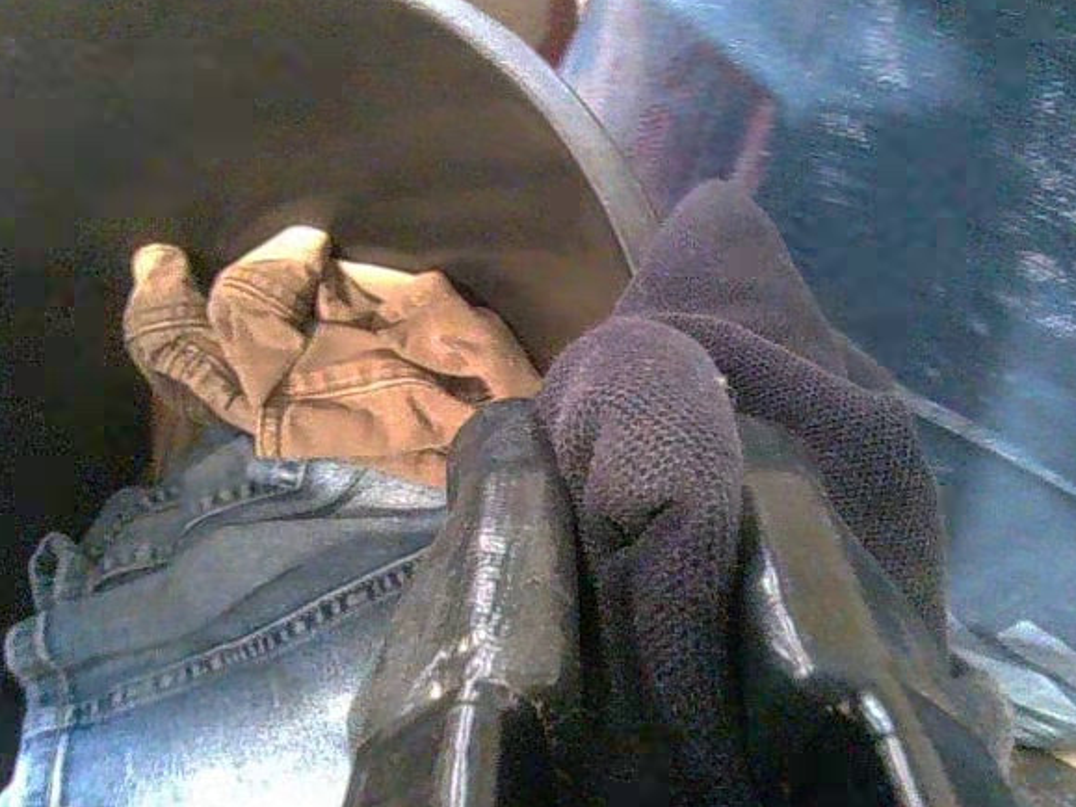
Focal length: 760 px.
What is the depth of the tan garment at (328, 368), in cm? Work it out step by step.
Physical size ≈ 8.3 cm
Opposite edges: (316, 458), (344, 261)
Apparent size = √((344 - 316)² + (458 - 261)²) = 199 px
Depth = focal length · physical size / apparent size = 760 · 8.3 / 199 = 31.7 cm
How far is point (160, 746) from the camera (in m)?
0.26
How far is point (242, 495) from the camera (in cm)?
28.8
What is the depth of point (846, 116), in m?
0.27
